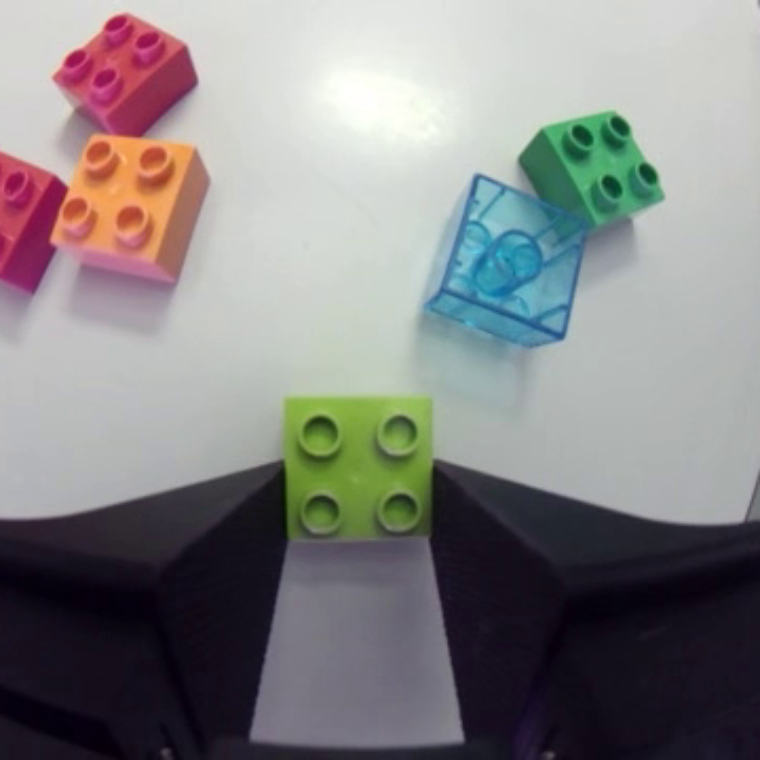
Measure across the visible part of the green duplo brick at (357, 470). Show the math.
Physical span ≈ 3.0 cm
Edge pixels: (357, 397), (357, 539)
Apparent span = 539 − 397 = 142 px
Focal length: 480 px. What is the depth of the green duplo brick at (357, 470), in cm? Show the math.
Distance from the camera = focal length × physical span ÷ apparent span = 480 × 3.0 ÷ 142 = 10.1 cm
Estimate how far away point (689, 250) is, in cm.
13.5
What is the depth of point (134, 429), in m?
0.11
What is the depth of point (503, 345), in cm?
12.5
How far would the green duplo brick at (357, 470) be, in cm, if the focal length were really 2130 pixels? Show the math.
Distance from the camera = focal length × physical span ÷ apparent span = 2130 × 3.0 ÷ 142 = 45.0 cm
